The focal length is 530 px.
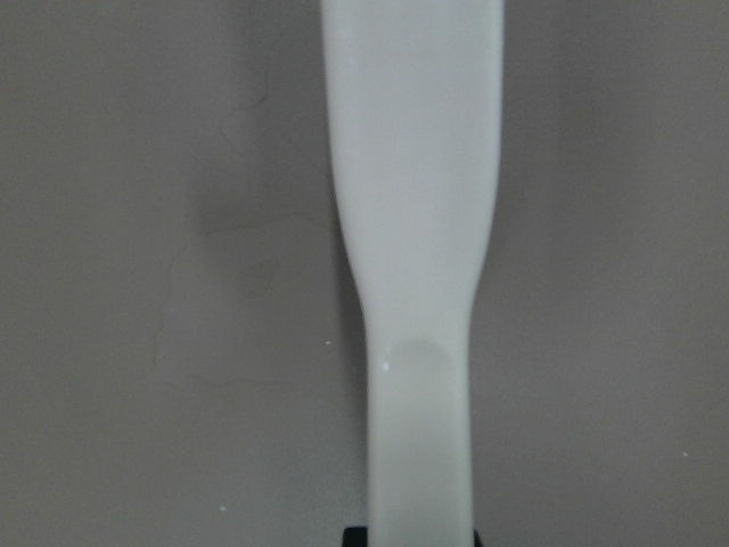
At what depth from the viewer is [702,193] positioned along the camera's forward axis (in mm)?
221

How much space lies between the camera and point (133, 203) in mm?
228

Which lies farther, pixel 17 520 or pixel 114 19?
pixel 17 520

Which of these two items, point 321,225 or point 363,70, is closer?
point 363,70

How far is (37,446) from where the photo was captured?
0.252 meters

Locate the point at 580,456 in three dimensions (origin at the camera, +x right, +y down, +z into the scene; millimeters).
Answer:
(100, 86, 246)

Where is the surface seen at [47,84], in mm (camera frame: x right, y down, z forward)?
(-133, -78, 219)

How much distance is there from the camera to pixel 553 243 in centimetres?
22.7

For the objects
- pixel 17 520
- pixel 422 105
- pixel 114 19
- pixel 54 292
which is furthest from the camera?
pixel 17 520

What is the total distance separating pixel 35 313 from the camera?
0.784ft

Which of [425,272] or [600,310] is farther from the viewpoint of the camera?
[600,310]

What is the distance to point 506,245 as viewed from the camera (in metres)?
0.228

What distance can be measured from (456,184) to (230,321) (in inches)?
5.18

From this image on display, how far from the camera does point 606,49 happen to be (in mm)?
211

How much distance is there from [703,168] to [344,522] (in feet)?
0.742

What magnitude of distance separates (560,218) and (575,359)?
0.064 m

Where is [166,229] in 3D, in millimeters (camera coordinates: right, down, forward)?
(-87, -18, 230)

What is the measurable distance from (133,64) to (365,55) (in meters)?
0.121

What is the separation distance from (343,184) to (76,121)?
0.455 ft

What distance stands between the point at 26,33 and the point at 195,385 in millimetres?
165

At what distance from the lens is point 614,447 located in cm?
24.4

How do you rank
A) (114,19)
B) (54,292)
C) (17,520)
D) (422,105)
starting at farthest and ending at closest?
(17,520)
(54,292)
(114,19)
(422,105)

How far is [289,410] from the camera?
0.244 m
